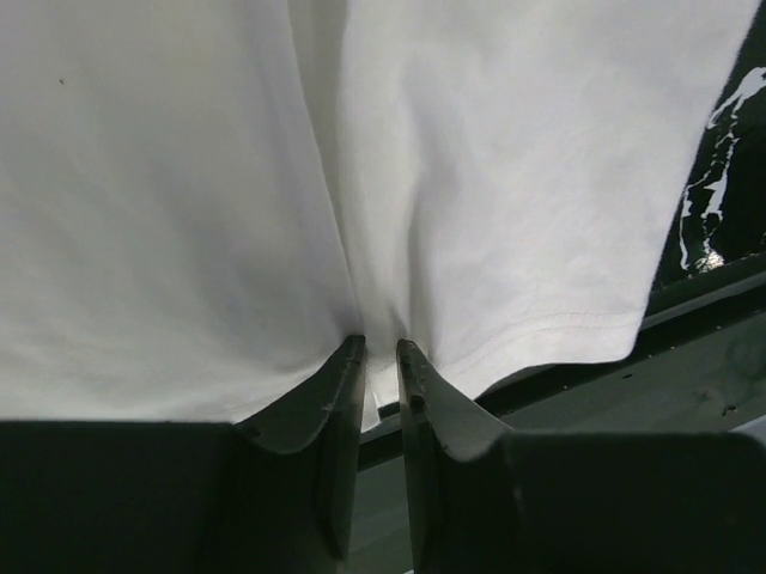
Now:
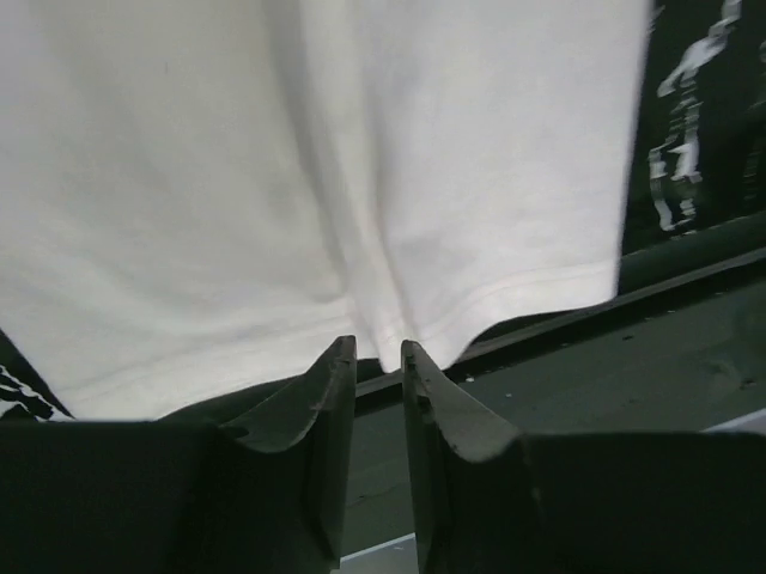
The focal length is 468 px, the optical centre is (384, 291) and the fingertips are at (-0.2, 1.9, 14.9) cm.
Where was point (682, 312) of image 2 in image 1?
[683, 347]
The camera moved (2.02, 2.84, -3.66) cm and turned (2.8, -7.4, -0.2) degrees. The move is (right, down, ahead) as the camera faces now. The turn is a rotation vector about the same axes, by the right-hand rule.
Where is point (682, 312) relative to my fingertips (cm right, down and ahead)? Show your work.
Match in image 1: (683, 347)
Lens distortion: small
Corrected for the turn = (683, 347) rotated by (-2.8, 7.4, 0.2) degrees = (779, 378)
Disparity in x = 779 - 682 = 97 px
Pixels from centre = 779 - 384 = 395 px
Depth = (focal length × move right - pixels from centre × move ahead) / disparity = (468 × 2.02 - 395 × (-3.66)) / 97 = (945.36 - (-1445.7)) / 97 = 2391.06 / 97 = 24.7 cm
Right of the camera ≈ 15.9 cm
Down from the camera ≈ 1.1 cm
Offset = (right, down, depth) - fingertips = (15.9, 1.1, 24.7) - (-0.2, 1.9, 14.9) = (16.1, -0.8, 9.8) cm
Would closing now pinch that exact spot? no
